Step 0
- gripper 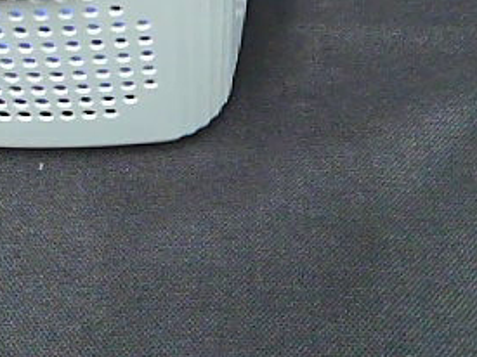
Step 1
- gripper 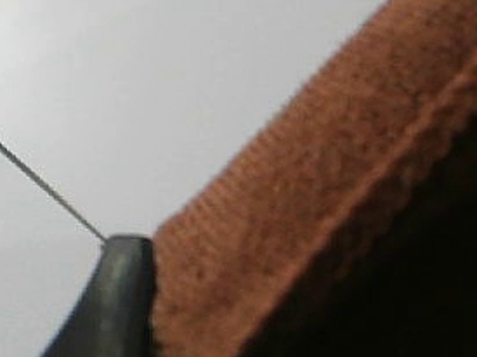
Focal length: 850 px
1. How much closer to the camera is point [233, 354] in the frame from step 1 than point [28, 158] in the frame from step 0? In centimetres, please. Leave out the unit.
33.7
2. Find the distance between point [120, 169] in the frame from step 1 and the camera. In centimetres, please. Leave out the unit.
83.4
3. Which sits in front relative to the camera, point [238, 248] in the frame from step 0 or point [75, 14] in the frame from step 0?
point [75, 14] in the frame from step 0
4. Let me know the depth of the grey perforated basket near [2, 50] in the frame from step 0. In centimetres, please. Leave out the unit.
35.2
